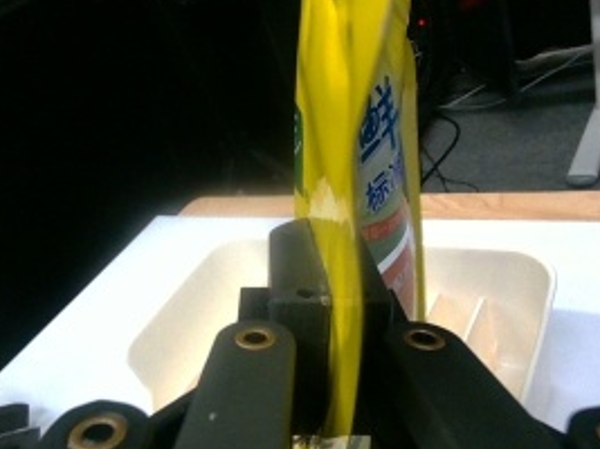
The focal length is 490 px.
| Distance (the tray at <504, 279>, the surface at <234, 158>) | 1.344 m. |
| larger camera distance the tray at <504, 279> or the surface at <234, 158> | The surface at <234, 158>. |
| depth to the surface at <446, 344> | 0.073 m. |
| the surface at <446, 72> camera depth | 2.210 m. |
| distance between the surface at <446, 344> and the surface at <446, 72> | 2.325 m. |
